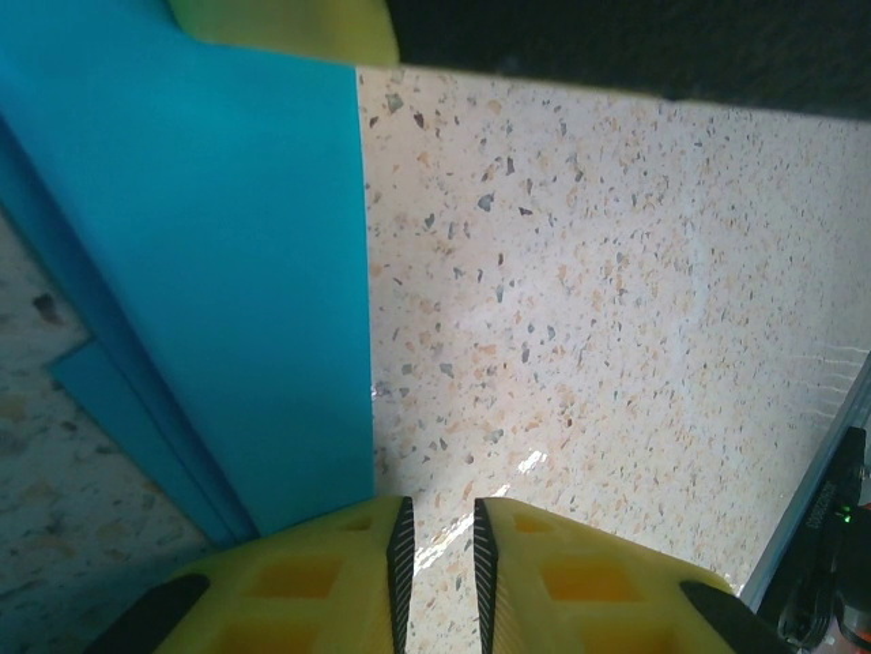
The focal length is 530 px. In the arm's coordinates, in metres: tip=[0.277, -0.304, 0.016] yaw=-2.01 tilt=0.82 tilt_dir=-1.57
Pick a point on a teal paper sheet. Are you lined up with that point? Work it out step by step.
Teal paper sheet: at (200, 166)
Spot straight below the gripper: (412, 504)
Gap right in the picture ≈ -0.035 m
Gap up in the picture ≈ 0.058 m
Picture right, in the arm's axes = (cos(yaw), sin(yaw)) = (cos(-2.01), sin(-2.01)) = (-0.425, -0.905)
Picture up, in the arm's axes = (-sin(yaw), cos(yaw)) = (0.905, -0.425)
Move = gap right × picture right + gap up × picture up = -0.035 × (-0.425, -0.905) + 0.058 × (0.905, -0.425) = (0.067, 0.007) m
Goal = tip + move = (0.277, -0.304) + (0.067, 0.007) = (0.344, -0.297) m
Distance to move = √(0.067² + 0.007²) = 0.067 m
Lined up (within 0.02 m)? 0.067 ≥ 0.02, so no
